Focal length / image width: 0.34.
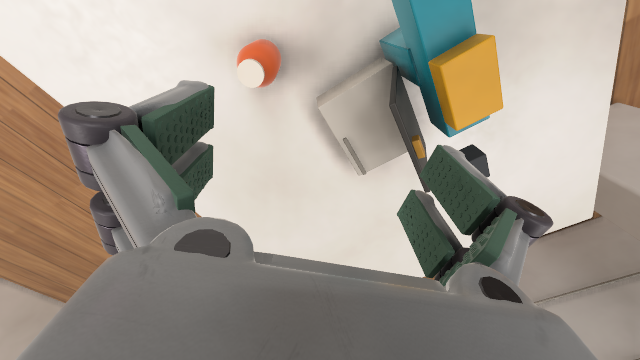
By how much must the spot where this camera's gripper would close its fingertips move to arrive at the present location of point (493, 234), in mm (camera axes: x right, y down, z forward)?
(48, 26, -63)

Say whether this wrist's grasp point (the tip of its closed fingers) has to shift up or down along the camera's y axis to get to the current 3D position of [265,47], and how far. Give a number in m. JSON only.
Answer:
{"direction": "up", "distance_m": 0.168}

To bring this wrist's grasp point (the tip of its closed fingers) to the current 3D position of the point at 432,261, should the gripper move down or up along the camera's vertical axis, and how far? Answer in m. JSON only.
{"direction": "down", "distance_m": 0.049}

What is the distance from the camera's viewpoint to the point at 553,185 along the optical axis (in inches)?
23.26

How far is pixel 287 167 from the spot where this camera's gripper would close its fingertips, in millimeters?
393

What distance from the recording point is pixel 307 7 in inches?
14.03

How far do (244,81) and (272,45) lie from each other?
0.11 metres

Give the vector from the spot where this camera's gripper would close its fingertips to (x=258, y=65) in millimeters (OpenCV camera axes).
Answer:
(-74, -127, 155)

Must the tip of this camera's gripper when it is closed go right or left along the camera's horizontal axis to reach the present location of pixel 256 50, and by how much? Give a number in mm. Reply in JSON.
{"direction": "left", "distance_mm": 84}

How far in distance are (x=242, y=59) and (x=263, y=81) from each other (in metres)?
0.04

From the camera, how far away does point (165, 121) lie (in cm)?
7.5

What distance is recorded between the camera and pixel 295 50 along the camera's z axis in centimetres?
38.8

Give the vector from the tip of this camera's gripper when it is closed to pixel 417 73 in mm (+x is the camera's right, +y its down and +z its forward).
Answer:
(122, -123, 167)

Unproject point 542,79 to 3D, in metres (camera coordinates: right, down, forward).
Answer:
(0.413, -0.187, 0.439)

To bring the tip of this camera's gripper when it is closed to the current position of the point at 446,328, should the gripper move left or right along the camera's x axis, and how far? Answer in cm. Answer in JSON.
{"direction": "right", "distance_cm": 1.8}

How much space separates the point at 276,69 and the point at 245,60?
0.198ft

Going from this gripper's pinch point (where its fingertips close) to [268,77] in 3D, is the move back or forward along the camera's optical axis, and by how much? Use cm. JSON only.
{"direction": "forward", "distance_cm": 19.7}

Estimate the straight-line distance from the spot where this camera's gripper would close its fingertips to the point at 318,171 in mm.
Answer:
397

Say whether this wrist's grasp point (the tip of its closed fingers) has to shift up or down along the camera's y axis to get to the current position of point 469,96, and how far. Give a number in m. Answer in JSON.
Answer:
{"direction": "up", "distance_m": 0.077}

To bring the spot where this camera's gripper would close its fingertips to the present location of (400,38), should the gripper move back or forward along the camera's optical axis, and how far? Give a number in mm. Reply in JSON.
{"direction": "forward", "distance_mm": 201}
